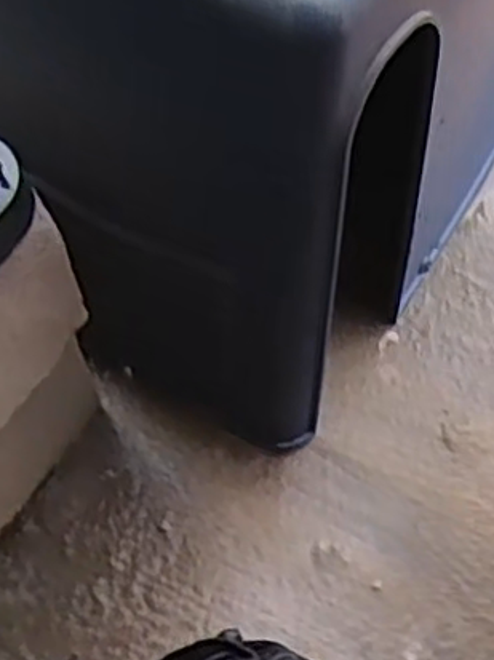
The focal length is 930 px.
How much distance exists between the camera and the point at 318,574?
46.5cm

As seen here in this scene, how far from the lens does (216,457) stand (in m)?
0.500

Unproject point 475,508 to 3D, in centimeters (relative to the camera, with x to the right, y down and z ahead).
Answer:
(11.9, 9.2, 47.9)

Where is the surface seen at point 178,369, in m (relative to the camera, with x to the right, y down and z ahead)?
(-0.033, 0.019, 0.482)

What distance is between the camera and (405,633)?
0.451 metres

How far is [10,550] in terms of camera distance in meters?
0.477

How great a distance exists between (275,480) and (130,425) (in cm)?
8.2

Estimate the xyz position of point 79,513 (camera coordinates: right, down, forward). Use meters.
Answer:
(-0.081, 0.090, 0.488)

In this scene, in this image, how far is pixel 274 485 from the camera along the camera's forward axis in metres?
0.490

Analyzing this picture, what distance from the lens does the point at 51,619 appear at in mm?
462

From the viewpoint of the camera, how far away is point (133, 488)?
493mm

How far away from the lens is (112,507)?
488 millimetres

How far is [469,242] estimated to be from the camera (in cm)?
56.8
